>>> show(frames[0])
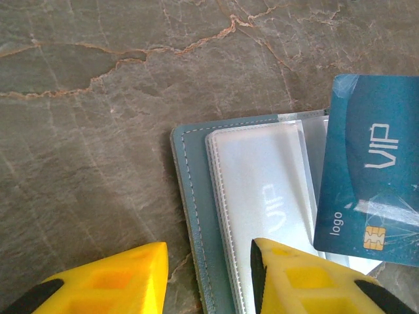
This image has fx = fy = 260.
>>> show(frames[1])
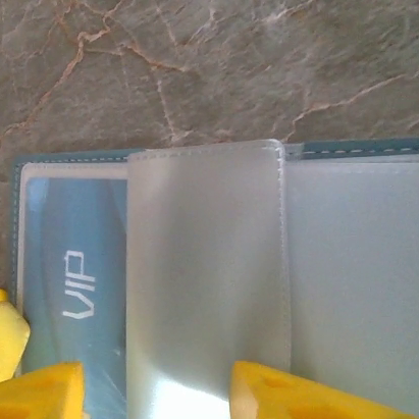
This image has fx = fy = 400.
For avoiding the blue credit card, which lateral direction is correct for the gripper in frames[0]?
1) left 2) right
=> 1) left
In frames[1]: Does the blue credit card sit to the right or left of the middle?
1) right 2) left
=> 2) left
